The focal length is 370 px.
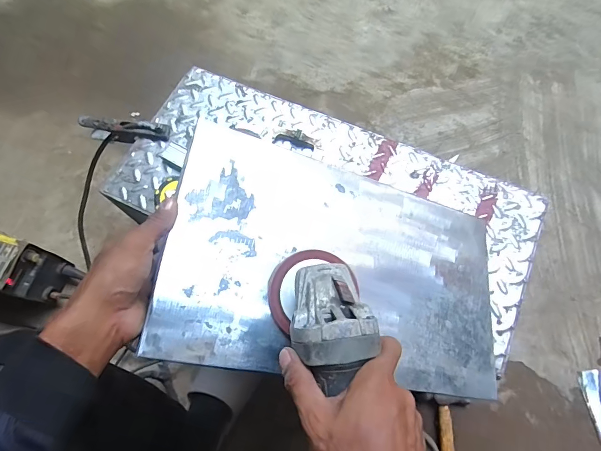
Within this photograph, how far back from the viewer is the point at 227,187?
0.40 meters

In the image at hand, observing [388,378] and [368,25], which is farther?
[368,25]

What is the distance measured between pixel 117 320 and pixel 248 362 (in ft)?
0.41

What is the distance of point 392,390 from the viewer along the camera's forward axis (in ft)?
0.90

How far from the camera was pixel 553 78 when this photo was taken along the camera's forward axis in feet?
3.40

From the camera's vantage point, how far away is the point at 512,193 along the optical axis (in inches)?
23.20

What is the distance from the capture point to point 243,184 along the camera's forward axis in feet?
1.34

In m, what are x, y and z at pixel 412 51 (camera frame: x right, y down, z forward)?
(0.337, -0.523, 1.104)

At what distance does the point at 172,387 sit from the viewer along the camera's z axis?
76.3 centimetres

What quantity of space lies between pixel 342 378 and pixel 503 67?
43.97 inches

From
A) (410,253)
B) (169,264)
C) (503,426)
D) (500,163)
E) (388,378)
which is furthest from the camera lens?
(500,163)

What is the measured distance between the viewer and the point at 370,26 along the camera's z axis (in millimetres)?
1147

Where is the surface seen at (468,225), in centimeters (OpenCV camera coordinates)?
(25.0, 0.0, 54.8)

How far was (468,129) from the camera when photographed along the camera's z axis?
991 mm

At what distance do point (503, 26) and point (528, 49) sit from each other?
0.349ft

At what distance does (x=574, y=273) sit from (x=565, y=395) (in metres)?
0.27

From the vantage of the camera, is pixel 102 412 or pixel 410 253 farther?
pixel 410 253

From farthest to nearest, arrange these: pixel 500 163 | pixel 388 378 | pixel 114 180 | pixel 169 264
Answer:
pixel 500 163 > pixel 114 180 > pixel 169 264 > pixel 388 378

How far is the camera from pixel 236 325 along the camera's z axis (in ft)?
1.18

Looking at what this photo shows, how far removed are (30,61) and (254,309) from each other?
4.035ft

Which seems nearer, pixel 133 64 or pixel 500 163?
pixel 500 163

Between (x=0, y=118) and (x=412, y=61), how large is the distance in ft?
4.00

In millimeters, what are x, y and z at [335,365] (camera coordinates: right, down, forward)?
(28, 111, 289)
